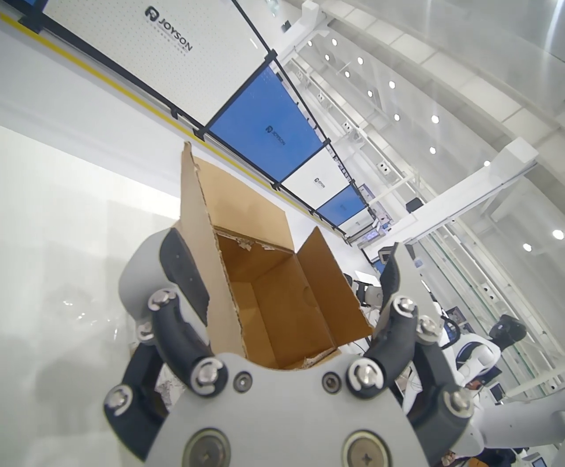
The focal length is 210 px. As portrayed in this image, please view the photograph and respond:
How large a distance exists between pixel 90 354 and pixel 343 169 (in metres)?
3.926

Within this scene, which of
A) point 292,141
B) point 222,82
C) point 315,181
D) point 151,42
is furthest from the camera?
point 315,181

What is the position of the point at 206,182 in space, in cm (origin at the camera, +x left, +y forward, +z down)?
(13.0, 33.3, -8.0)

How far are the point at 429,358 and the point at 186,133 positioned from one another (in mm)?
2594

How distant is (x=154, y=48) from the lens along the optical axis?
161.4 centimetres

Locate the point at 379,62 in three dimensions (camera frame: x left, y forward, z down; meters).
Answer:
(-2.468, 5.485, -4.652)

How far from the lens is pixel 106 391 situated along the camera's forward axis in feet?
0.783

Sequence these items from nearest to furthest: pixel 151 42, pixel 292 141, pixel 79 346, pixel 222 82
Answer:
pixel 79 346 < pixel 151 42 < pixel 222 82 < pixel 292 141

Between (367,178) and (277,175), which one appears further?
(367,178)

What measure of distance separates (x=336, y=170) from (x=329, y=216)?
4.589ft

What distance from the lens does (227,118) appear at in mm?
2314

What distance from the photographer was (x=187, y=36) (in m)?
1.632

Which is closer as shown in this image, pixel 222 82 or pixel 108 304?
pixel 108 304

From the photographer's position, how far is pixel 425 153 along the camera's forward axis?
583.3cm

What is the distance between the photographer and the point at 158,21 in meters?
1.481

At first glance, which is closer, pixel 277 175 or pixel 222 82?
pixel 222 82

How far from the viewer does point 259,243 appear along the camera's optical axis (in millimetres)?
431

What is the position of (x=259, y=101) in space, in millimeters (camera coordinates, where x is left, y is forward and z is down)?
(319, 2282, -1454)

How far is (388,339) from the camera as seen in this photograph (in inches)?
2.71

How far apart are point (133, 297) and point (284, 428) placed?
6.7 centimetres

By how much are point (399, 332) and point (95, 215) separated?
46.6 cm

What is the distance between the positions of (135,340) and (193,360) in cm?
32.4

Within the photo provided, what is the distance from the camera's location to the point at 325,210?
4.615m
